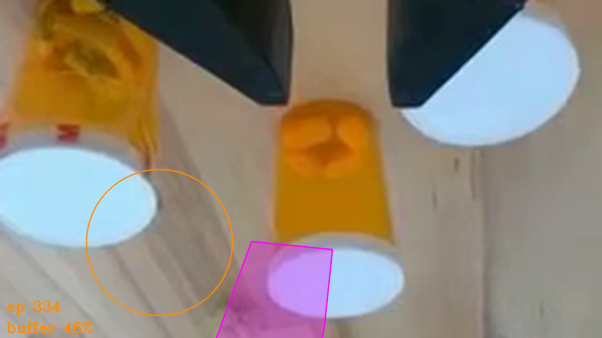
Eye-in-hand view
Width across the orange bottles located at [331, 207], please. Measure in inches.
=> Roughly 1.6 inches.
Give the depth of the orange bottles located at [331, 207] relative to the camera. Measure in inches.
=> Roughly 10.7 inches.
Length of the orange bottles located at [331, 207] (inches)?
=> Roughly 3.0 inches.
